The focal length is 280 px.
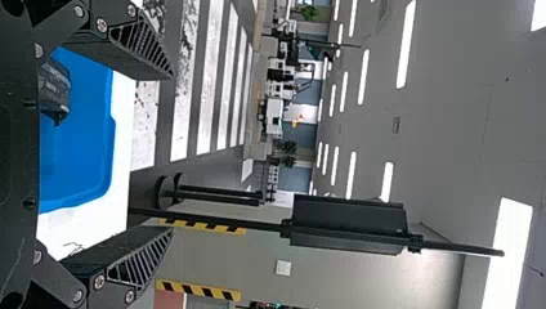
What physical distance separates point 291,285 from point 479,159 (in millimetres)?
1942

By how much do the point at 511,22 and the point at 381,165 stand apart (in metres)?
2.844

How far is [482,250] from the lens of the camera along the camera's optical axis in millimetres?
1617

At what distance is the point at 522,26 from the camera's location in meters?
2.047

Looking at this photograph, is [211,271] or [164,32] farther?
[211,271]

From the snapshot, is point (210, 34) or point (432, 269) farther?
point (210, 34)

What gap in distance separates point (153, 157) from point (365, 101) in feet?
17.095

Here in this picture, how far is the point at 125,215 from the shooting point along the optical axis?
620 millimetres

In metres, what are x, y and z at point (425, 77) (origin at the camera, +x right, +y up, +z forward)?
(1.925, 0.957, 3.500)

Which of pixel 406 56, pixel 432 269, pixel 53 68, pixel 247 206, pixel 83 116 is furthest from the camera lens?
pixel 406 56

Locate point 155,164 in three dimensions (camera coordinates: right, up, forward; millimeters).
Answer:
(-993, -90, 2339)

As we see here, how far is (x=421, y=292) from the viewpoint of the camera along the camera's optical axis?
240.0 cm

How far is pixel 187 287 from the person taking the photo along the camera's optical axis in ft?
8.243

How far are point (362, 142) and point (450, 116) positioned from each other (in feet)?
10.738

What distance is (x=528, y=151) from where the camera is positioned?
1855mm

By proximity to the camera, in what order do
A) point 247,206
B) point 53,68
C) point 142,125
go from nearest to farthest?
point 53,68, point 142,125, point 247,206

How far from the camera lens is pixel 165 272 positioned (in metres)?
2.513

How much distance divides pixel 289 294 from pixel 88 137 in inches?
96.55

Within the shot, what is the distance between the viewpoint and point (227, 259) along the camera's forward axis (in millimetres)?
2478

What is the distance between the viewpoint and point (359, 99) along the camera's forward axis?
261.98 inches

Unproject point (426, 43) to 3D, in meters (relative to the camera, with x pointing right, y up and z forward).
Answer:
(1.986, 1.430, 3.577)

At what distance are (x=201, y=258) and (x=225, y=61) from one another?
2.842 m

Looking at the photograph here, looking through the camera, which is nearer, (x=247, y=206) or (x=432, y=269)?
(x=432, y=269)
